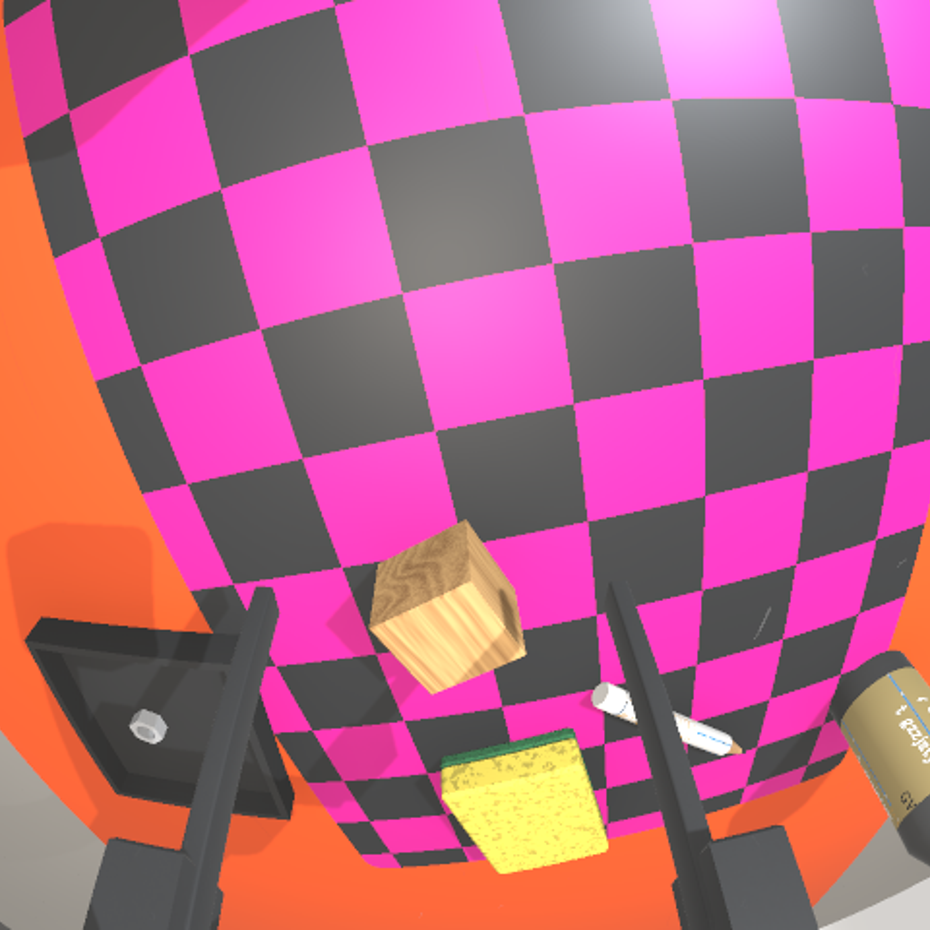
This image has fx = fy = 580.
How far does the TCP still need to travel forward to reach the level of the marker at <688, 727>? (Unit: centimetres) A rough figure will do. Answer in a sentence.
Ignoring sideways offset, the marker at <688, 727> is ahead of the fingertips along the tool axis by 4 centimetres.
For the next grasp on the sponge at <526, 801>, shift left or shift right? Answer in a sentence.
Horizontally, the sponge at <526, 801> is offset from the gripper to the right.
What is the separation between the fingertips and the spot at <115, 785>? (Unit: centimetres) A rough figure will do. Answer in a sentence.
The straight-line distance between the gripper tips and the spot at <115, 785> is 26 centimetres.
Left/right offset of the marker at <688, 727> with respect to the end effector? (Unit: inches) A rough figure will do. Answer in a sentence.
The TCP must translate sideways to align with the marker at <688, 727>, by 5 inches to the right.
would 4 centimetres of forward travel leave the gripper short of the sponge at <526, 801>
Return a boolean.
False
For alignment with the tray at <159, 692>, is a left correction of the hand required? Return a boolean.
True
